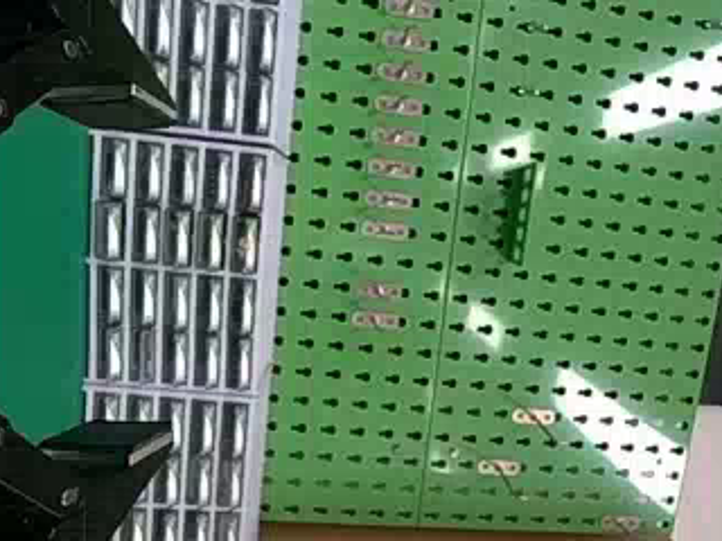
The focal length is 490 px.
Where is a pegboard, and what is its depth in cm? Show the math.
Location: (499, 298)
Edge pixels: (288, 242), (720, 276)
Size in the image = sqrt((720 - 288)^2 + (276 - 242)^2) = 433 px
Physical size ≈ 75.4 cm
Depth = focal length * physical size / size in the image = 490 * 75.4 / 433 = 85.3 cm
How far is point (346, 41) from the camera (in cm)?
75.4
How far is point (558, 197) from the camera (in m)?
0.815
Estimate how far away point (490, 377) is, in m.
0.846
